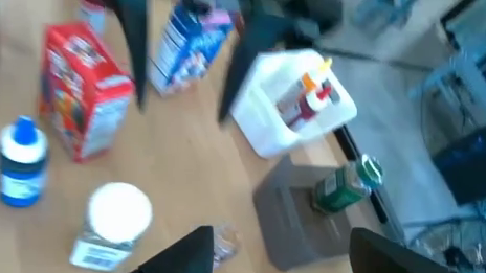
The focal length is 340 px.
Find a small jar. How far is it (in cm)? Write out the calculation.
Pixel: (119, 213)
Opposite edges: (85, 219), (140, 237)
Size in pixels = √((140 − 85)² + (237 − 219)²) = 58 px
True size ≈ 4.2 cm
Distance = focal length × true size / size in pixels = 340 × 4.2 / 58 = 24.6 cm
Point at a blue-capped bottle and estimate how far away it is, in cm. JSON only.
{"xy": [23, 144], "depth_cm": 25.2}
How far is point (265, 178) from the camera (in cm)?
45.9
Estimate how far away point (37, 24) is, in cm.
42.1
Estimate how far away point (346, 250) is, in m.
0.529
